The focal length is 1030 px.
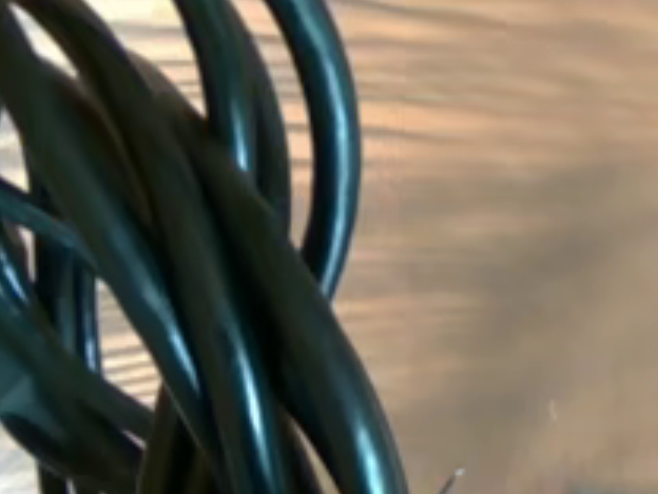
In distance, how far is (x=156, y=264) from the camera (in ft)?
0.290

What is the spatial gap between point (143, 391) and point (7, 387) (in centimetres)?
11.1

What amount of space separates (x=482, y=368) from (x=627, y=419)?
82 mm

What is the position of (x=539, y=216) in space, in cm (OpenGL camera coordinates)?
(6.9, 1.0, -33.4)

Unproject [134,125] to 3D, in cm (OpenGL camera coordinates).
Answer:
(-1.7, 1.1, -9.2)

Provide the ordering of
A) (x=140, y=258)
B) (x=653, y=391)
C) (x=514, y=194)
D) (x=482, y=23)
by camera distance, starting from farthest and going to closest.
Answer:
(x=653, y=391) → (x=514, y=194) → (x=482, y=23) → (x=140, y=258)

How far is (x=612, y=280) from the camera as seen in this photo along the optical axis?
1.183 ft

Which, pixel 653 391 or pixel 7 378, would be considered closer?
pixel 7 378

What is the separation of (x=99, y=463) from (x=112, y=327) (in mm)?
108

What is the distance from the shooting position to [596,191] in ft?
1.140

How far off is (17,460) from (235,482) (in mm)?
180

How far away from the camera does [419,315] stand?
1.025ft

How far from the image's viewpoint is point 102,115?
0.311ft

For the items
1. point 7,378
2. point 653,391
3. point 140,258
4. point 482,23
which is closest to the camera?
point 140,258

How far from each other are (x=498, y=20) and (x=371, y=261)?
8.3 cm

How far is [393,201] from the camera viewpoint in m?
0.299

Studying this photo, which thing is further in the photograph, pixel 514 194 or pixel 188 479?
pixel 514 194

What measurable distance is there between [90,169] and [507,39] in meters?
0.241

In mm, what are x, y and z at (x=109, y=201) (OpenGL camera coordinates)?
(-18, 4, -88)

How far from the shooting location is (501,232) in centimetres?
32.6

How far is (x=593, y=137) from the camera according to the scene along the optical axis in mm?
342

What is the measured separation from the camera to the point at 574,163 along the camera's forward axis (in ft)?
1.112
